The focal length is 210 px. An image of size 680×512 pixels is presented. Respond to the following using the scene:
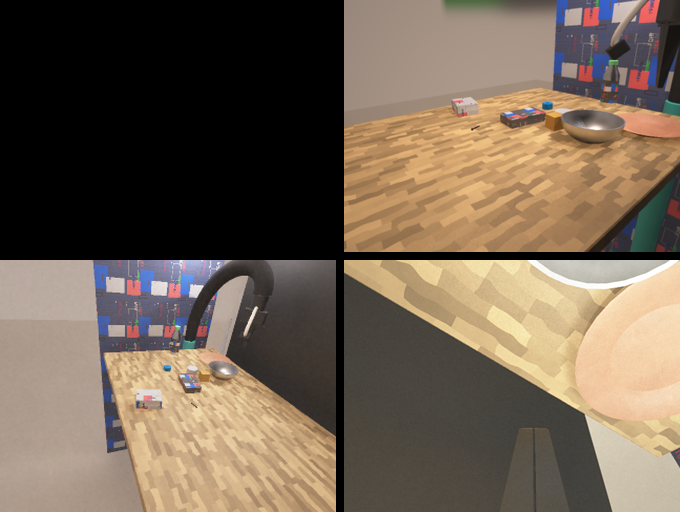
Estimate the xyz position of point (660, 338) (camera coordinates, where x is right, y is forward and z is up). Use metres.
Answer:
(0.152, 0.202, 0.048)

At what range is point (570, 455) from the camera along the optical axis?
0.415m

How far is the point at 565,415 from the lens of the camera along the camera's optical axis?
50.3 centimetres

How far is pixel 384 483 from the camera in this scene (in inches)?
8.51

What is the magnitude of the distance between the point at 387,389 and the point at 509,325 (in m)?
0.191

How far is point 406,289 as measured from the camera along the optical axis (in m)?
0.197

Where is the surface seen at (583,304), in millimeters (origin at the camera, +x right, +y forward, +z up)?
(68, 192, 77)

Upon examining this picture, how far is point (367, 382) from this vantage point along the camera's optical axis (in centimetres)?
27.7

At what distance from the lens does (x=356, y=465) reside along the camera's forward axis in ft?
0.702

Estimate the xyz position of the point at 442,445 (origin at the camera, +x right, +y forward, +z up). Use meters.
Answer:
(-0.090, 0.276, -0.078)

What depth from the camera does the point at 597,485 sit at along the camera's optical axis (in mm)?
399

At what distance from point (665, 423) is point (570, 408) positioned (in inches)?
10.44

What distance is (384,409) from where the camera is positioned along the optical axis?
0.875 feet

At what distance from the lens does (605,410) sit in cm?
25.3

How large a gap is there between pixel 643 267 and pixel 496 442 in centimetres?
28.2

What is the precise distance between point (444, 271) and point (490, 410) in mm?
233
